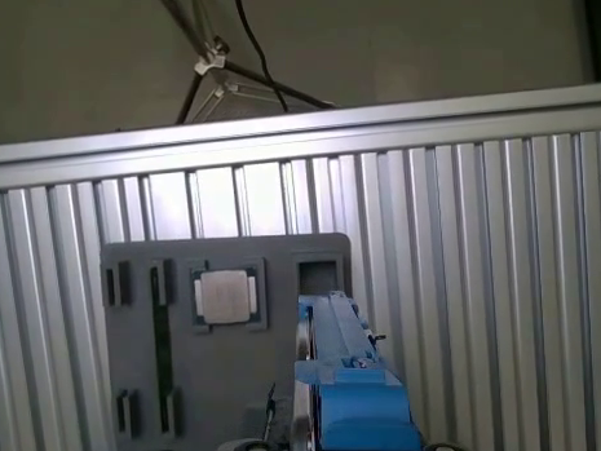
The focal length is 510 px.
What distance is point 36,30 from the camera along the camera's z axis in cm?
126.0

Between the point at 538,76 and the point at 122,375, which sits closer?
the point at 122,375

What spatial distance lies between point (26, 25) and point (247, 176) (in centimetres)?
113.2

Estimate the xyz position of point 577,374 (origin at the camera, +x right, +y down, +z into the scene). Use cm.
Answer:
(23.3, 12.5, 42.3)

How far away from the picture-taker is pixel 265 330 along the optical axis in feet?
1.360

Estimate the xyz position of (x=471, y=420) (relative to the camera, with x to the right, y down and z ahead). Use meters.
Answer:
(0.144, 0.165, 0.422)

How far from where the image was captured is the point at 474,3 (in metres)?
1.243

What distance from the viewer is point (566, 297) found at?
0.425 m

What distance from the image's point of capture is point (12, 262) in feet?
1.391

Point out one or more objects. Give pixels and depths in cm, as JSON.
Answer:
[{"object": "disk", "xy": [350, 392], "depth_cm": 11.9}]

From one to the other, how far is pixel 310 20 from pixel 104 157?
93.8cm

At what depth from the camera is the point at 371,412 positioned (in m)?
0.116

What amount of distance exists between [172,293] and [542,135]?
0.333 metres

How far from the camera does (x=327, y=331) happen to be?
18.5 cm

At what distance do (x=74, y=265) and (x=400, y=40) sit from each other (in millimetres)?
1030

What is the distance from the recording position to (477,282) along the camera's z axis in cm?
42.6
